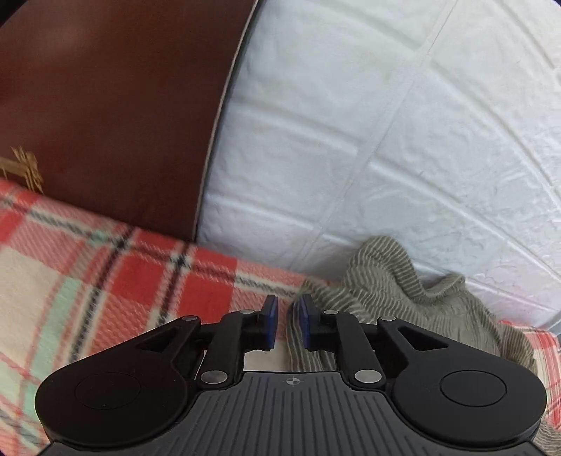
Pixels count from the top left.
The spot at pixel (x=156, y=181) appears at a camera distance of 16.2 centimetres.
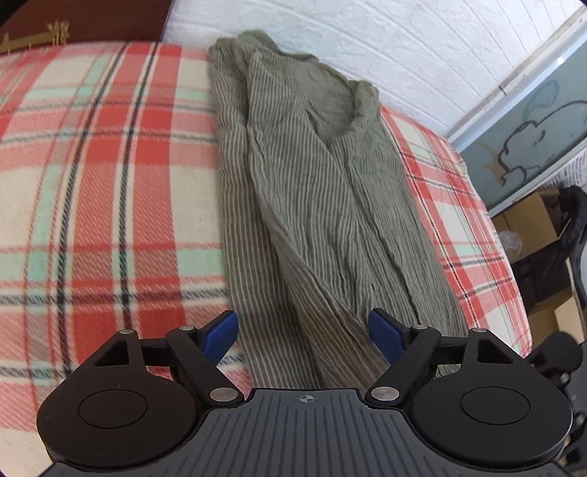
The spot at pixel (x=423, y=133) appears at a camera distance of 55.1 centimetres.
